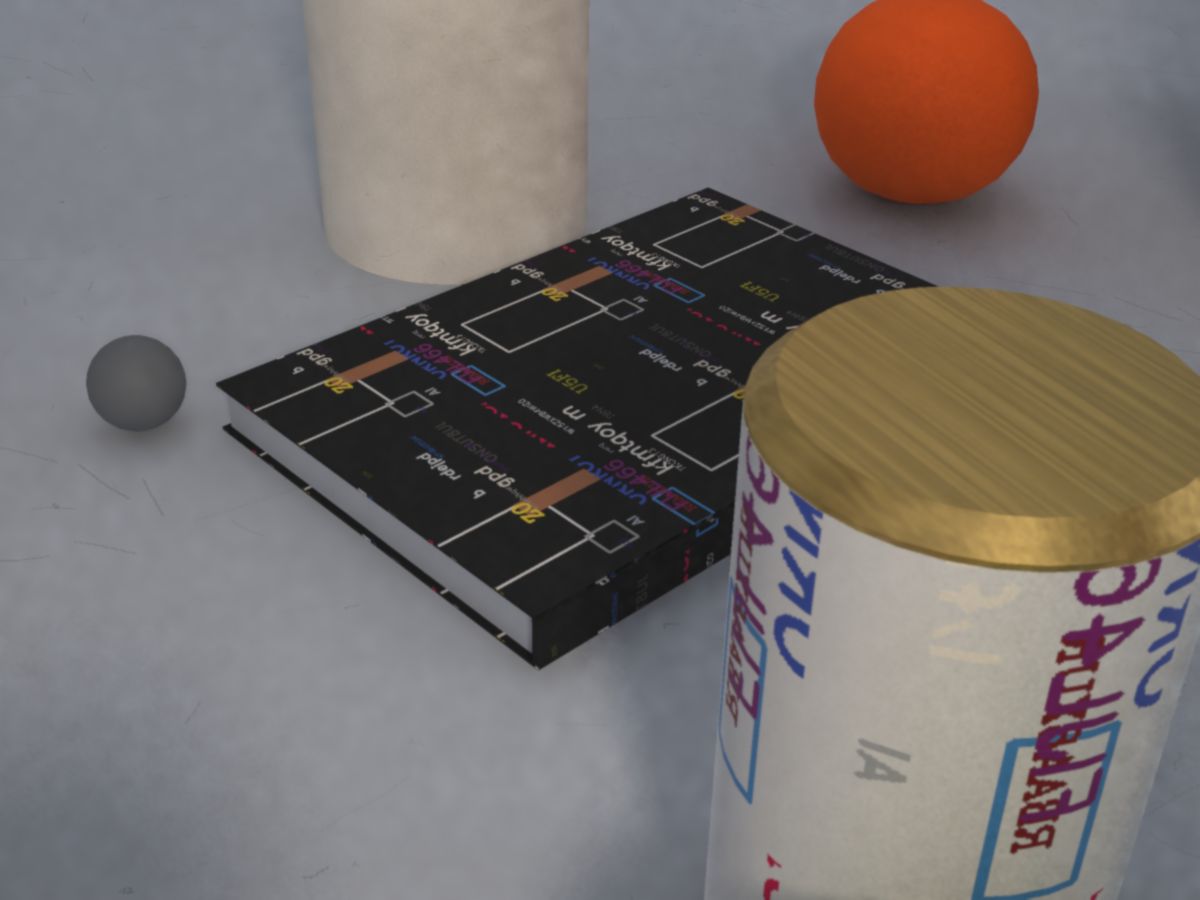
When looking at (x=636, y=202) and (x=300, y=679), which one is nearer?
(x=300, y=679)

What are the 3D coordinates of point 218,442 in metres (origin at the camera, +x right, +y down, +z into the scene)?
(-0.102, -0.002, 0.408)

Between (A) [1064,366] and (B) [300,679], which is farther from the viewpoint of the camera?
(B) [300,679]

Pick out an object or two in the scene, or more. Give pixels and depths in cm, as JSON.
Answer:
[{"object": "book", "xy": [555, 414], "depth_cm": 39.4}]

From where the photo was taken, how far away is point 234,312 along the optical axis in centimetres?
46.8

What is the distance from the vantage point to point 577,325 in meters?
0.43

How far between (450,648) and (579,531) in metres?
0.04

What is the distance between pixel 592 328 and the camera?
1.418ft

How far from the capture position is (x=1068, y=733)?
0.636ft

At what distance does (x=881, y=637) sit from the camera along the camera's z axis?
0.19 meters

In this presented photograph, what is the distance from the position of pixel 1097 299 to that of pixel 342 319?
238 mm

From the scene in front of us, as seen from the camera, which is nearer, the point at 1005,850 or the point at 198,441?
the point at 1005,850

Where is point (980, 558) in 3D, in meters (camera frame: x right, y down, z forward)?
(0.045, 0.013, 0.178)

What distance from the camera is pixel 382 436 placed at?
0.39m

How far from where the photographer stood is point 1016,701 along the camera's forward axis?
7.46 inches

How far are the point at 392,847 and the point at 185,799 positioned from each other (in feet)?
0.14

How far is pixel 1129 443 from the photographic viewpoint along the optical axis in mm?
192

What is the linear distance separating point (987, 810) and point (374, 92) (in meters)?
0.32
